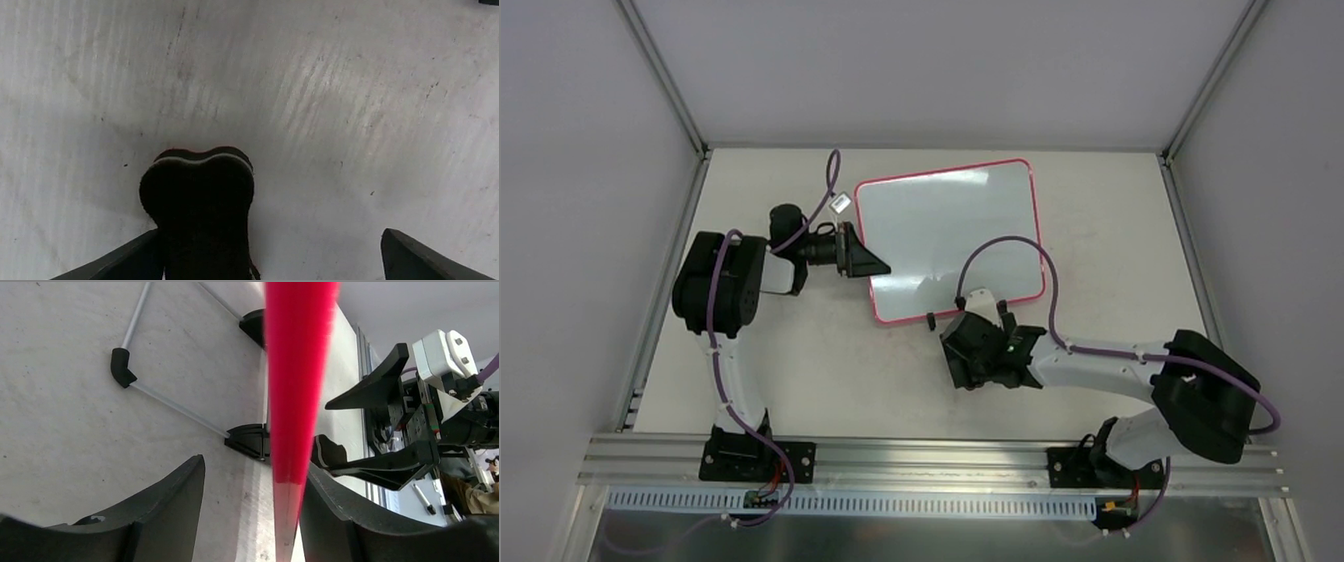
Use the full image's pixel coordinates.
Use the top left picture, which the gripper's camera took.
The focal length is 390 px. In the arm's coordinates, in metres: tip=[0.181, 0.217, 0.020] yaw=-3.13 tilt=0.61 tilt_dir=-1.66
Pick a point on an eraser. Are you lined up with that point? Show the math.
Eraser: at (200, 241)
Going straight down, the gripper lands at: (270, 229)
Error right in the image ≈ -0.027 m
Error up in the image ≈ 0.002 m
Image right, in the arm's axes = (cos(yaw), sin(yaw)) = (cos(-3.13), sin(-3.13)) = (-1.000, -0.012)
Image up, in the arm's axes = (-sin(yaw), cos(yaw)) = (0.012, -1.000)
Move = error right * image right + error up * image up = -0.027 * (-1.000, -0.012) + 0.002 * (0.012, -1.000) = (0.027, -0.002) m
New position = tip + move = (0.181, 0.217) + (0.027, -0.002) = (0.208, 0.215) m
Length of the move = sqrt(0.027^2 + (-0.002)^2) = 0.027 m
Lined up (within 0.02 m)? 0.027 >= 0.02, so no
